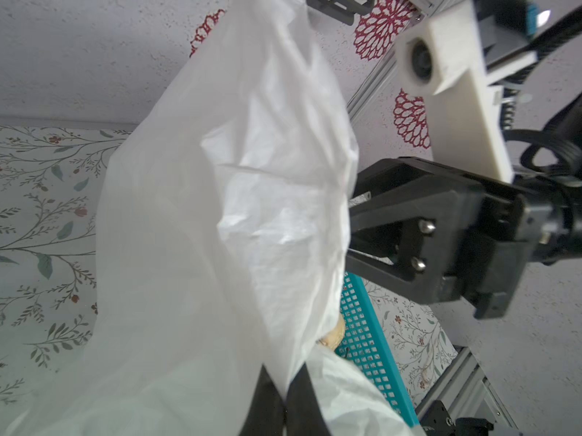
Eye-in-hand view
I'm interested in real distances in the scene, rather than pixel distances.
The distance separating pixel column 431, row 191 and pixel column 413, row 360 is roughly 60.0 cm.
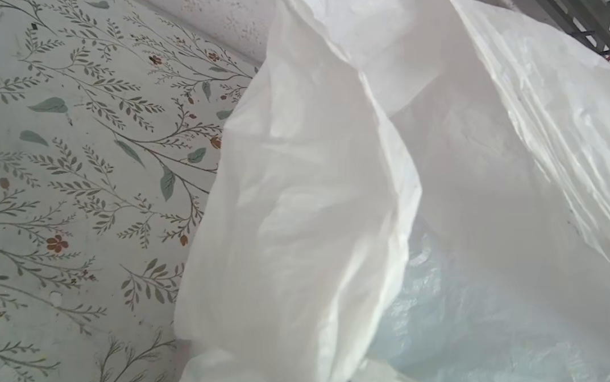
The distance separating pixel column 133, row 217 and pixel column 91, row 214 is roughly 3.5 cm.
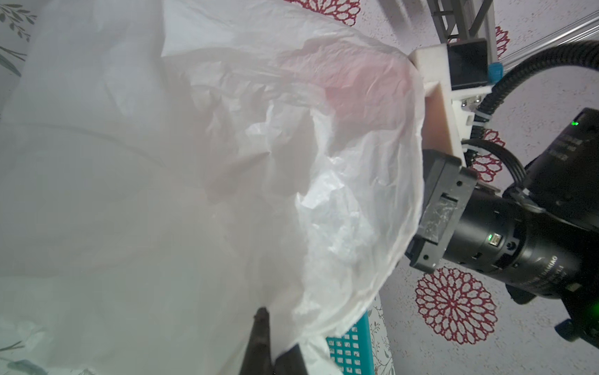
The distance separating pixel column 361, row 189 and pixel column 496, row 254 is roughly 13.4 cm.
